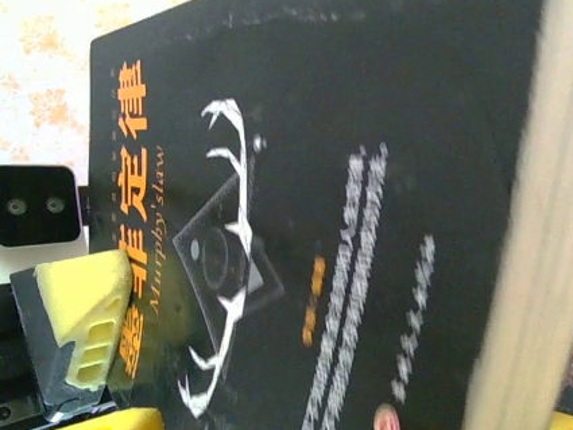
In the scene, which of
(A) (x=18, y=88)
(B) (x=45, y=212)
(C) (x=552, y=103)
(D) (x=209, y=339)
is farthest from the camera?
(A) (x=18, y=88)

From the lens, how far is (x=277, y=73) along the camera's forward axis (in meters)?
0.116

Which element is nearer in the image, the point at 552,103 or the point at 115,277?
the point at 552,103

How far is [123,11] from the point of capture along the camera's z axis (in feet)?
2.406

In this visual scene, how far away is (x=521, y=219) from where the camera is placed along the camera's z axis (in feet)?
0.205

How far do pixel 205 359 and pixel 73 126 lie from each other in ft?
2.150

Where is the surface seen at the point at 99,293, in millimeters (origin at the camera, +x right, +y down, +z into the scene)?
(-70, 30, 206)

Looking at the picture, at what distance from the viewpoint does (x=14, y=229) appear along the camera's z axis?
0.910ft

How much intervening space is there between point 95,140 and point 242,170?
123 millimetres

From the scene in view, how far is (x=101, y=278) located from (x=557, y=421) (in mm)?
172

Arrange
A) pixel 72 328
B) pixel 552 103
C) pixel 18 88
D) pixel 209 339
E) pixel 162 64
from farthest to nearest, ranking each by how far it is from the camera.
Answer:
1. pixel 18 88
2. pixel 72 328
3. pixel 162 64
4. pixel 209 339
5. pixel 552 103

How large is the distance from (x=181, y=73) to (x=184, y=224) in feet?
0.151

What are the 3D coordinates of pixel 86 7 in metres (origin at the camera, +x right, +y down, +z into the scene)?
(-0.259, -0.271, 0.727)

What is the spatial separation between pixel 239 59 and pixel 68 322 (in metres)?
0.128

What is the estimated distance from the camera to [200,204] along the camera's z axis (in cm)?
15.4

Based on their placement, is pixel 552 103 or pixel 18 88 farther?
pixel 18 88

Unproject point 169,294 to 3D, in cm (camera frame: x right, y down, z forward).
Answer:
(-3.7, 2.5, 17.0)

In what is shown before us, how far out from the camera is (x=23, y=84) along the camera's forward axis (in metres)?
0.718

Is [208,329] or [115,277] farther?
[115,277]

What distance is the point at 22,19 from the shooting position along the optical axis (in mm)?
717

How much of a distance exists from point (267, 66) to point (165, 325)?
0.093m

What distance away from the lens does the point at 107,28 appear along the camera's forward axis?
0.731m

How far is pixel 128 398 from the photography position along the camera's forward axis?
20.2 cm
